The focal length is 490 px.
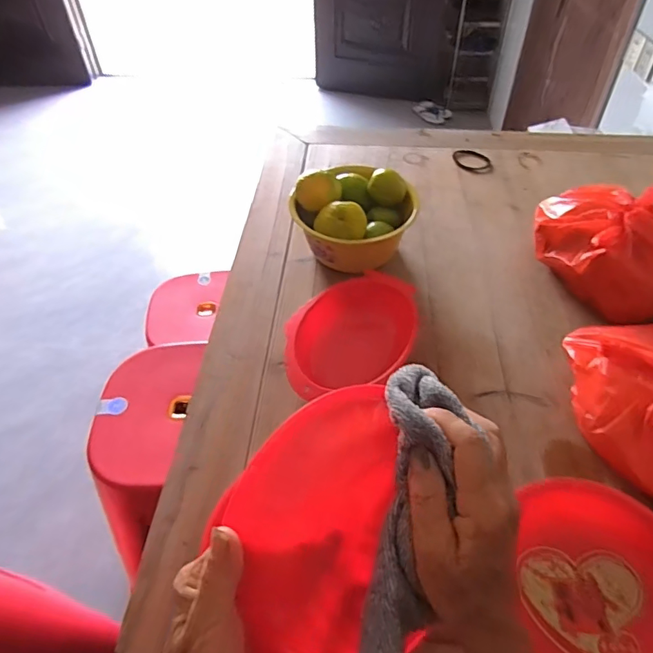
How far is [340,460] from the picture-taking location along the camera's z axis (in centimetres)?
29.3

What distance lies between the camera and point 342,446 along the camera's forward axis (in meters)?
0.295

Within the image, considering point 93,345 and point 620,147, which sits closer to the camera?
point 620,147

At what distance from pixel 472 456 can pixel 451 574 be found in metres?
0.062

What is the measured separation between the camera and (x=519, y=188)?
33.29 inches

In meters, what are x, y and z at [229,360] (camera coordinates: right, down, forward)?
(-0.123, 0.042, 0.628)

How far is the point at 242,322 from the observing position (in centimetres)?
66.4

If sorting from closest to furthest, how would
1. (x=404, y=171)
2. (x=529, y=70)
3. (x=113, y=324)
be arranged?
(x=404, y=171) < (x=113, y=324) < (x=529, y=70)

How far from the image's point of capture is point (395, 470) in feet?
0.994

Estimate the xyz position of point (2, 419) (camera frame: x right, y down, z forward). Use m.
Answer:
(-0.910, 0.260, 1.414)

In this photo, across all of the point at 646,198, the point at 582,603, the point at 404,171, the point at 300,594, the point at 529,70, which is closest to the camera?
the point at 300,594

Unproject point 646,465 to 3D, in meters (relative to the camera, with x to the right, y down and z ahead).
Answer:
(0.313, 0.135, 0.482)

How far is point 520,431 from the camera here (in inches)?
21.98

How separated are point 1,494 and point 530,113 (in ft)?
7.526

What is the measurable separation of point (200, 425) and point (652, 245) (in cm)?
60.1

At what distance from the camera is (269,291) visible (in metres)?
0.709

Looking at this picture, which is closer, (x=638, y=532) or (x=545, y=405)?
(x=638, y=532)

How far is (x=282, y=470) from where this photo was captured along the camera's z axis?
0.289 metres

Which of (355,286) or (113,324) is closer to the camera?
(355,286)

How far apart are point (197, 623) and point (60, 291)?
2214 millimetres

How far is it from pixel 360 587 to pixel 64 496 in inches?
48.34

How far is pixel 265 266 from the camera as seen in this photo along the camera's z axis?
0.743 meters

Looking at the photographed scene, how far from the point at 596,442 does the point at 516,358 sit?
0.138m
